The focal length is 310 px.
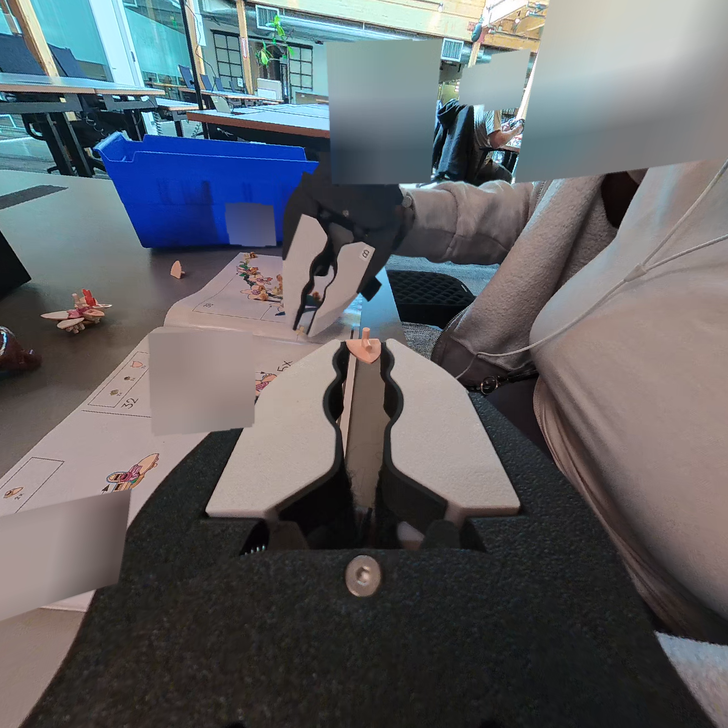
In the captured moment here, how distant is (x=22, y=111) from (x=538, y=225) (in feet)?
9.616

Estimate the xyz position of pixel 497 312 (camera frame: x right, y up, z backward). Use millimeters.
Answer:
(144, 55, -329)

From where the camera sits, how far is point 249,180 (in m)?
0.378

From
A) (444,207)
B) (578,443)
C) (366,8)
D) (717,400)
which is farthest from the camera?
(366,8)

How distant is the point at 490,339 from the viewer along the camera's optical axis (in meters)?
0.351

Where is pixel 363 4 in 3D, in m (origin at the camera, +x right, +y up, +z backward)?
(-0.009, 5.645, -4.799)

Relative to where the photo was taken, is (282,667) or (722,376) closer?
(282,667)

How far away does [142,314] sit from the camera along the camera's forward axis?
0.939ft

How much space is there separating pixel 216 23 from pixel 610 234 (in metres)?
7.571

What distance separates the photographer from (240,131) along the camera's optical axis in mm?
1549

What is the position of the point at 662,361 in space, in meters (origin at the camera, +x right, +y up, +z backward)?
(0.162, 0.002, -0.165)

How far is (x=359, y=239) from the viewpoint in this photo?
25.7 centimetres

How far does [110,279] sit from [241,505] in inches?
15.05

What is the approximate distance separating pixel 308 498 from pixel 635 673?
57 mm

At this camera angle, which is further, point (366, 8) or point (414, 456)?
point (366, 8)

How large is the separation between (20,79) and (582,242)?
331.0 centimetres

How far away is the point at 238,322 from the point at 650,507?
31.0 centimetres

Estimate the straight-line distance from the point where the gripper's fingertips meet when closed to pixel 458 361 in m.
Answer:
0.292

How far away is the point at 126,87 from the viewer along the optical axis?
8.731 ft

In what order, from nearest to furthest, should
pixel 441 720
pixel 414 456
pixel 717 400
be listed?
pixel 441 720
pixel 414 456
pixel 717 400

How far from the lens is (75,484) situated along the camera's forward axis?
16.2 centimetres

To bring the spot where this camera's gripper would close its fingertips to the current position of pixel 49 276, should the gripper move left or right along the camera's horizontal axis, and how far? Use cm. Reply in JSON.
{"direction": "left", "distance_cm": 33.0}

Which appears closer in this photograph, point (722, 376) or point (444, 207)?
point (722, 376)

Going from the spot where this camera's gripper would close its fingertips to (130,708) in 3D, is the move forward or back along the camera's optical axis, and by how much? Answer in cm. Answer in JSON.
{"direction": "back", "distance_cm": 10.6}

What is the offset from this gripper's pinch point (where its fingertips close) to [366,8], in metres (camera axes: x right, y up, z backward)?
(0.039, 5.614, -4.687)

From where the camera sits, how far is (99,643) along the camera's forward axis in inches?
1.81

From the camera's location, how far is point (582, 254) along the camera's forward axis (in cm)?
28.3
